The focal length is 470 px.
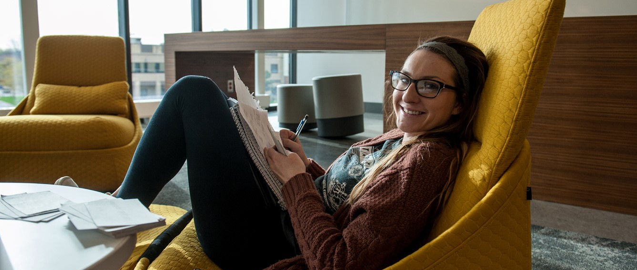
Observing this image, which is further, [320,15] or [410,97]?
[320,15]

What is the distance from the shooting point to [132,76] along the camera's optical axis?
15.2ft

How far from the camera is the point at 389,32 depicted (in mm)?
2370

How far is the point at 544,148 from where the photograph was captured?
2098mm

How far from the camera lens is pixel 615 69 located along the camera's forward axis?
1.93m

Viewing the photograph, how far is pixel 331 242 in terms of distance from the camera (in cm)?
83

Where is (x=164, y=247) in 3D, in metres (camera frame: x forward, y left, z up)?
(1.13, 0.37, -0.27)

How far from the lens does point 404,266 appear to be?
0.75 m

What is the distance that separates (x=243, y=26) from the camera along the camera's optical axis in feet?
19.3

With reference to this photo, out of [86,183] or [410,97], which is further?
[86,183]

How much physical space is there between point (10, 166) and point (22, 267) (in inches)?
75.9

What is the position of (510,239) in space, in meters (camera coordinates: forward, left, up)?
(0.81, -0.33, -0.18)

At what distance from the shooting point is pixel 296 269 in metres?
0.91

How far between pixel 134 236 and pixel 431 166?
528mm

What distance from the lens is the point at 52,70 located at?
9.40 feet

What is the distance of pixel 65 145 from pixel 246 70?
7.35 feet

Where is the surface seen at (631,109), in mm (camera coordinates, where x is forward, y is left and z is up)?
(1919, -1303, 105)

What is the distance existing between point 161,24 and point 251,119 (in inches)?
167

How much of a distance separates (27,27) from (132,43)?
0.99 m

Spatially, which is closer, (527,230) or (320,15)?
(527,230)

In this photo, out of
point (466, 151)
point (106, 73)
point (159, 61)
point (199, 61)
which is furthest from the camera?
point (159, 61)

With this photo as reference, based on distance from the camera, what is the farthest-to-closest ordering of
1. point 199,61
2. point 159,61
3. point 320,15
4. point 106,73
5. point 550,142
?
1. point 320,15
2. point 159,61
3. point 199,61
4. point 106,73
5. point 550,142

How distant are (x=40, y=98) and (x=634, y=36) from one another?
298cm
